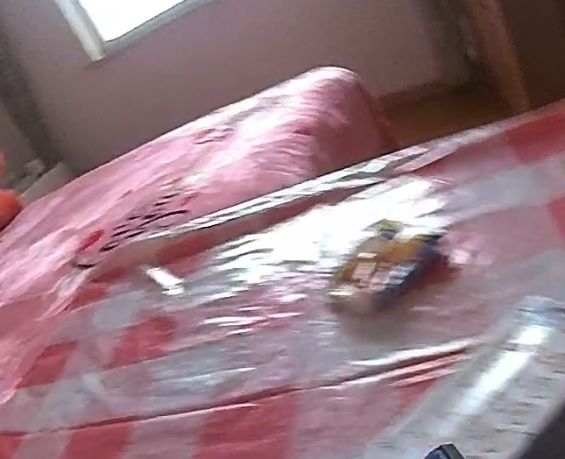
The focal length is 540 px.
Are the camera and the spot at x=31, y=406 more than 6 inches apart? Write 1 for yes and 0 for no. 1
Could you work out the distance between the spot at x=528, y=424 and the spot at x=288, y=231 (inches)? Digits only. 12.1
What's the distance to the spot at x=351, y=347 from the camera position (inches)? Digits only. 11.9
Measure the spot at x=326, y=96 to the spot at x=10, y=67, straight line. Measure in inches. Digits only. 89.5
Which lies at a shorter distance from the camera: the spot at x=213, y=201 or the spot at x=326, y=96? spot at x=213, y=201
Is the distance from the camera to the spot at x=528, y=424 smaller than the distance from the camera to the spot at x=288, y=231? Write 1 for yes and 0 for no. 1
